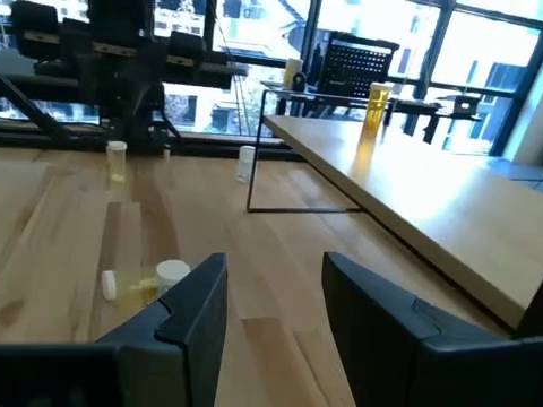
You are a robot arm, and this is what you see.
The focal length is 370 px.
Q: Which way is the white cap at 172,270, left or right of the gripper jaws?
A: Left.
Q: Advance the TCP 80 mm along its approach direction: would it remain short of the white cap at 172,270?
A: Yes.
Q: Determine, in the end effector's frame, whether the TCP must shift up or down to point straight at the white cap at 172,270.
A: Down.
